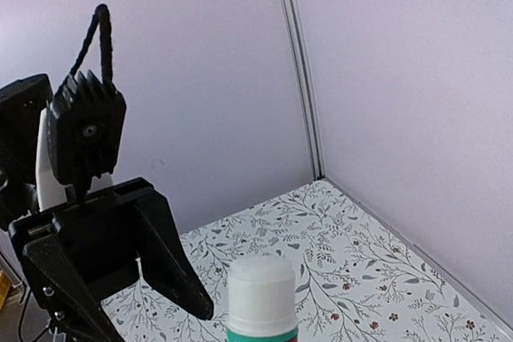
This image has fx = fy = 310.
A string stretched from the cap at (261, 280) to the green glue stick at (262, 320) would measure 1 centimeter.
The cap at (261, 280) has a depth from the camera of 7 centimeters.
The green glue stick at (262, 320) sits 7 centimeters from the camera.
